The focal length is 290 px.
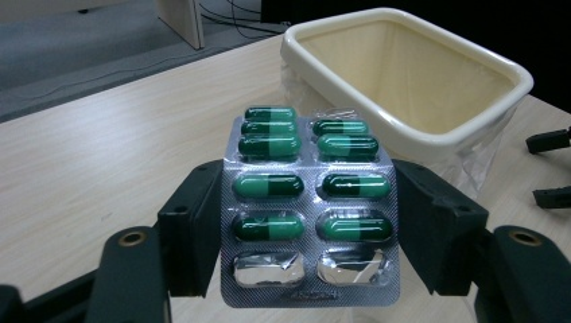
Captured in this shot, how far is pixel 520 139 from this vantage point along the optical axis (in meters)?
0.41

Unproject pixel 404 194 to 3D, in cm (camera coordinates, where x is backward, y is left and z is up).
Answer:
(-8.6, -3.5, -1.0)

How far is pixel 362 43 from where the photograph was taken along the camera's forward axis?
306 mm

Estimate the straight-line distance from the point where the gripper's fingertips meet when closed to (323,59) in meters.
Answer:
0.21

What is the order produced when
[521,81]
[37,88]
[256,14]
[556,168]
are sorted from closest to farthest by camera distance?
1. [521,81]
2. [556,168]
3. [37,88]
4. [256,14]

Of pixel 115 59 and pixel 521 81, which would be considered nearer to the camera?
pixel 521 81

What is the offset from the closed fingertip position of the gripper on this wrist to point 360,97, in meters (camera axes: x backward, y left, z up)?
(-0.074, -0.038, 0.049)

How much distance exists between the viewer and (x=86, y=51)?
1.67 m

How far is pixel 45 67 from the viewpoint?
5.039 feet

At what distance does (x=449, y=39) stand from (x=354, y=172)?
25.2 centimetres

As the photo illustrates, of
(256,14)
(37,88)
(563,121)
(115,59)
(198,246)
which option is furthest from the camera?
(256,14)

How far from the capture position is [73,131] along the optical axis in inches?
14.07

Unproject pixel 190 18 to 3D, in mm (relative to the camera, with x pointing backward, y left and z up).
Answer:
(-1663, 544, 823)

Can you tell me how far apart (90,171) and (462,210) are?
35.7 cm

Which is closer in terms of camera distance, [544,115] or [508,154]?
[508,154]

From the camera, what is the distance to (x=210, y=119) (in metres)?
0.39

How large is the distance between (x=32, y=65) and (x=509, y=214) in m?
2.09

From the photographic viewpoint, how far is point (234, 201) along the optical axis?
0.09 m

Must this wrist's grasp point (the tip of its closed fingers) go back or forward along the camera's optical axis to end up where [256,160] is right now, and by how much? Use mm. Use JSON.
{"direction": "back", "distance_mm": 21}

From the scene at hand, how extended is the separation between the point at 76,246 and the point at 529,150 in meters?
0.54

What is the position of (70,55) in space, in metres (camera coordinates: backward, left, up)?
(-1.628, 1.208, 0.596)

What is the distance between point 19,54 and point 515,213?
88.15 inches

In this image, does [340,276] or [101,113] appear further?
[101,113]

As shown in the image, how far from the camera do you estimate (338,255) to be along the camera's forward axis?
83mm

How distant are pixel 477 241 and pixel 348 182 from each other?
3.5 cm

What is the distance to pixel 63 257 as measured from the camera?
0.26 metres

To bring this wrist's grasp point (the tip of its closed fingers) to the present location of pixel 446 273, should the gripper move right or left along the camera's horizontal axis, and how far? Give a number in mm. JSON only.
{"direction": "right", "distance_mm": 29}
